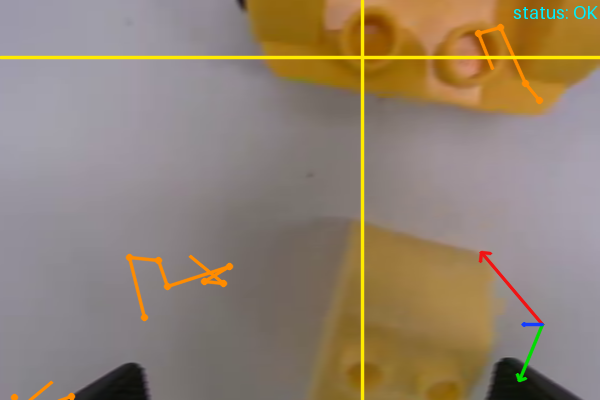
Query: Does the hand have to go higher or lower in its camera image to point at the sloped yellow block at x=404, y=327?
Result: The gripper should go up.
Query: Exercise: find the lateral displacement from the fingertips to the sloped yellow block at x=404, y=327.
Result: Roughly 1.6 centimetres right.
